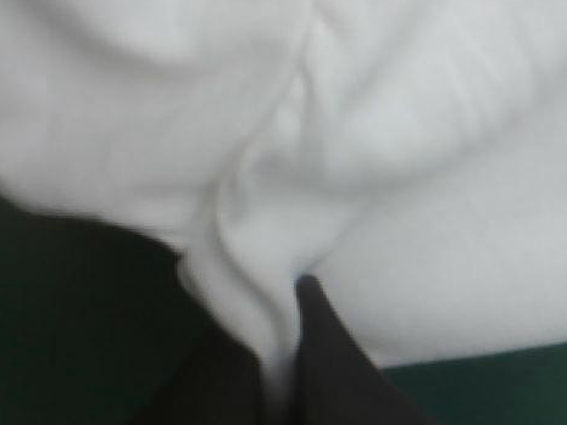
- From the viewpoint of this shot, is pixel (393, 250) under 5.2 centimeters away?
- nope
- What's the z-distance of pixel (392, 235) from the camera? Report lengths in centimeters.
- 12.6 centimeters
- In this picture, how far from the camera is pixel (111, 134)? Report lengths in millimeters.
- 101 millimeters
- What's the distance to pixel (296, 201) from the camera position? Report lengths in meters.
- 0.111 meters
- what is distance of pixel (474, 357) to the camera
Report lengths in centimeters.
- 14.7 centimeters
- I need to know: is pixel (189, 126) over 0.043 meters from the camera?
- yep
